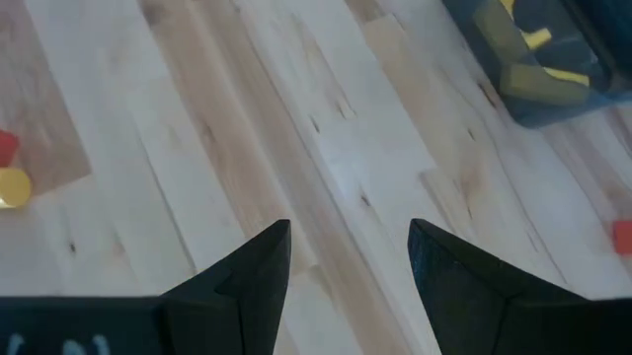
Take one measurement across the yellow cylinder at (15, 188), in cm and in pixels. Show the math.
Real span ≈ 2.9 cm
Endpoints: (15, 169), (15, 207)
Span in pixels = 207 − 169 = 38 px
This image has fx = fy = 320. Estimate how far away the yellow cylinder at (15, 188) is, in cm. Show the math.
Depth = focal length × real span ÷ span in pixels = 320 × 2.9 ÷ 38 = 24.4 cm
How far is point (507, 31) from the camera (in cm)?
26.1
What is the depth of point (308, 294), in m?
0.254
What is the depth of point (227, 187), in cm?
26.4
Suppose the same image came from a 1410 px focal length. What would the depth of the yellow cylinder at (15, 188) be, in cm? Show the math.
Depth = focal length × real span ÷ span in pixels = 1410 × 2.9 ÷ 38 = 107.6 cm
